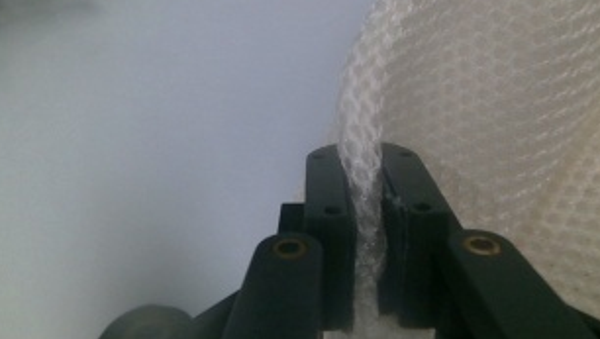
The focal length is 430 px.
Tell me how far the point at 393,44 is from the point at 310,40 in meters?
0.084

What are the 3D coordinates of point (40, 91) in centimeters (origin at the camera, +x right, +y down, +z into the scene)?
(-13.2, -4.0, 22.1)

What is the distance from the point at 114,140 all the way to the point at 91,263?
56 mm

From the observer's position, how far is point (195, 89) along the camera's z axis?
0.197m

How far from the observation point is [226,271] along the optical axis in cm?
15.5

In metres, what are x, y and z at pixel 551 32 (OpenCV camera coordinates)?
(0.088, -0.048, 0.143)

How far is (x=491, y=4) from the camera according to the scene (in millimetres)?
139

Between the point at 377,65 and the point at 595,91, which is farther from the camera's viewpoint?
the point at 595,91

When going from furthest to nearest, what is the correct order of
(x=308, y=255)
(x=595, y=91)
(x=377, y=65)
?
(x=595, y=91) → (x=377, y=65) → (x=308, y=255)

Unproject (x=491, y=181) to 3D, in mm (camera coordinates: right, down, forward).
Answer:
(67, 4, 147)

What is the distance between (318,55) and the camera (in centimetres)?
19.2

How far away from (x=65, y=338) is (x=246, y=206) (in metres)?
0.079

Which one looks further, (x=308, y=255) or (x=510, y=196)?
(x=510, y=196)

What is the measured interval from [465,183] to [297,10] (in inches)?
4.71

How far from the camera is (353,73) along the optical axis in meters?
0.117

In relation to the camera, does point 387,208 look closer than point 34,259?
Yes

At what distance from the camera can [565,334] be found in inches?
2.00

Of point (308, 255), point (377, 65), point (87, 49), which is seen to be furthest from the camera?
point (87, 49)

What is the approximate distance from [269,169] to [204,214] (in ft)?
0.099

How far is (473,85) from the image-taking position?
0.143 meters

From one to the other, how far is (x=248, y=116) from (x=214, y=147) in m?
0.020

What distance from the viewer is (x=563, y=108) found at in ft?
0.502

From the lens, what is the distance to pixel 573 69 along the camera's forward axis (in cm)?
15.1
